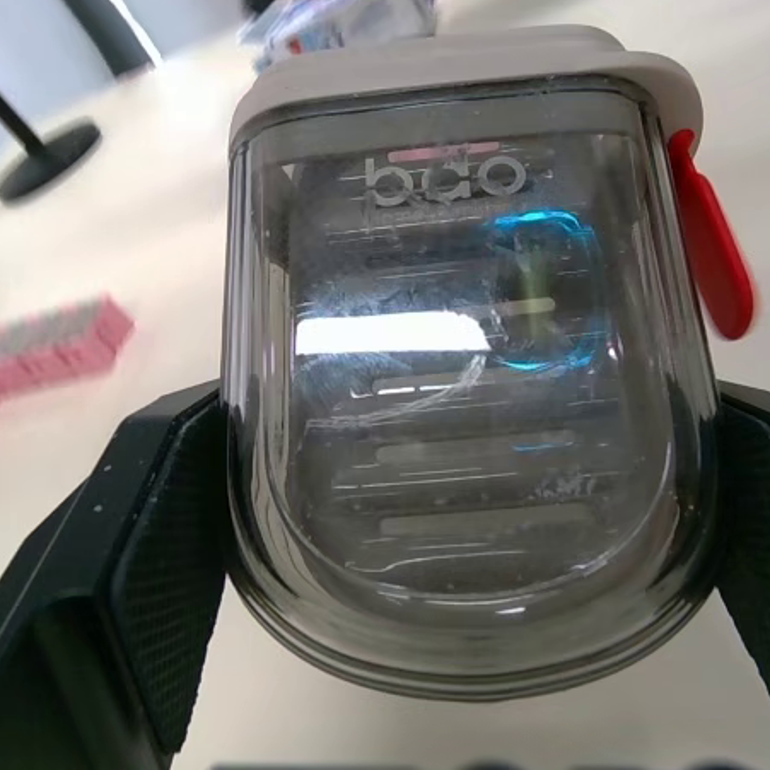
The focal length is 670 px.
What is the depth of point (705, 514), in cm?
8.1
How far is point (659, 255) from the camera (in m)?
0.090
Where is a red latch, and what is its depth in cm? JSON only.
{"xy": [719, 270], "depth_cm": 10.2}
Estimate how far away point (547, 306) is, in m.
0.090
